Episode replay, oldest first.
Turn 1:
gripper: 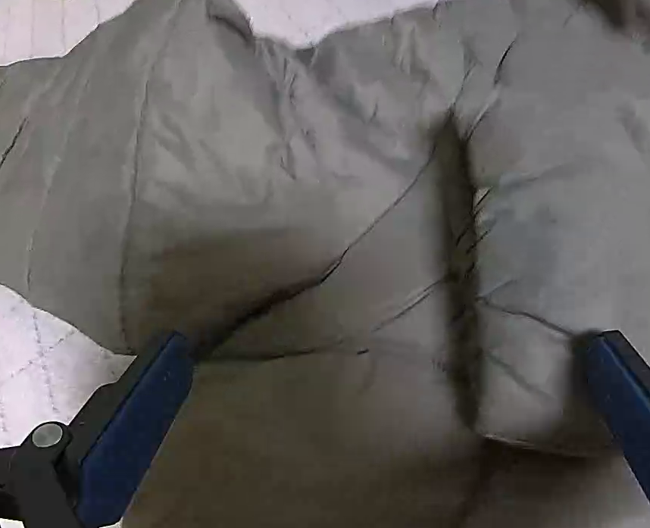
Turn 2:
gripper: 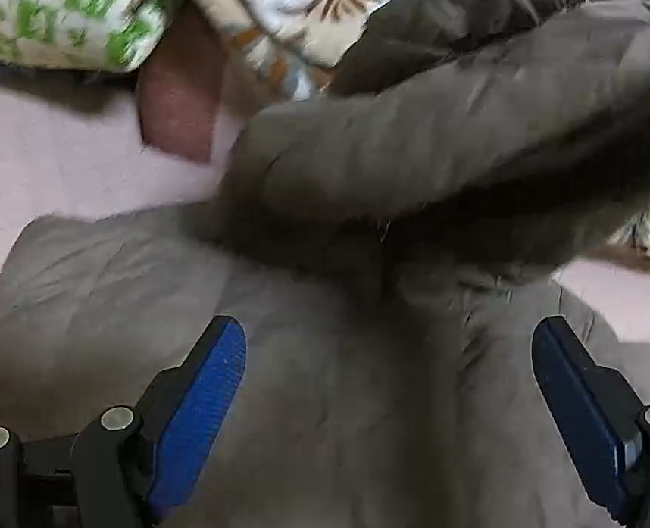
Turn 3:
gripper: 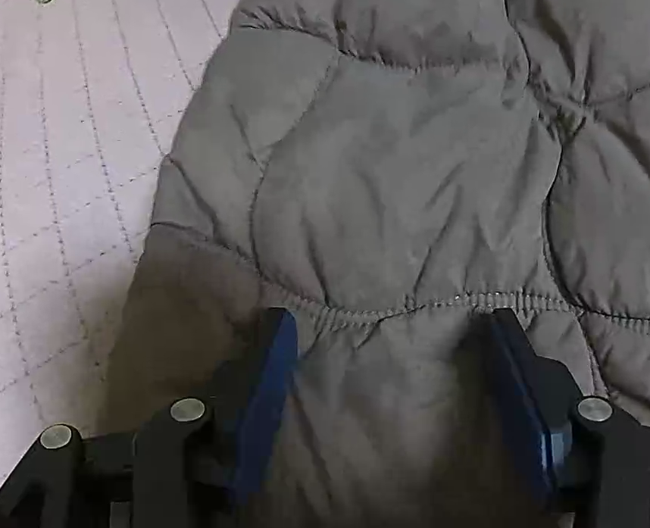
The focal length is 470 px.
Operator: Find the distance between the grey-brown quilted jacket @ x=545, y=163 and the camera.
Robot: ~0.130 m
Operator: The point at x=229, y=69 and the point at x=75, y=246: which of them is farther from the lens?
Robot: the point at x=75, y=246
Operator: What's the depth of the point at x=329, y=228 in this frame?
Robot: ~0.136 m
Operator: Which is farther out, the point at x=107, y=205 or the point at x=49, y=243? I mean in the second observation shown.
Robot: the point at x=107, y=205
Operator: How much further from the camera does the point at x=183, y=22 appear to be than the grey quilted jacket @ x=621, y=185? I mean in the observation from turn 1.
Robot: ~0.065 m
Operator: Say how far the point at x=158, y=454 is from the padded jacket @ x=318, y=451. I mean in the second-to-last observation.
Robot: ~0.137 m
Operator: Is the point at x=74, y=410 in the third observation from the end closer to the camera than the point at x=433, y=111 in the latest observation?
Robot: no
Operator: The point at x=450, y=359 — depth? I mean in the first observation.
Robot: ~0.138 m
